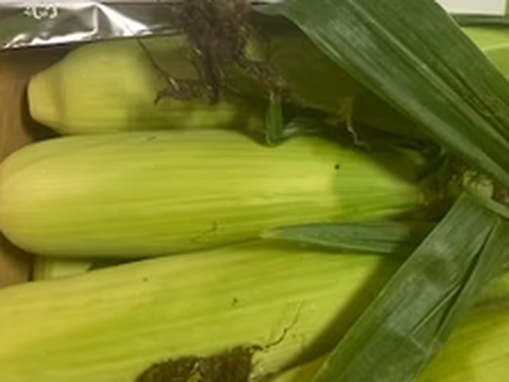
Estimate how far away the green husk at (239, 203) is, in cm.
36.7
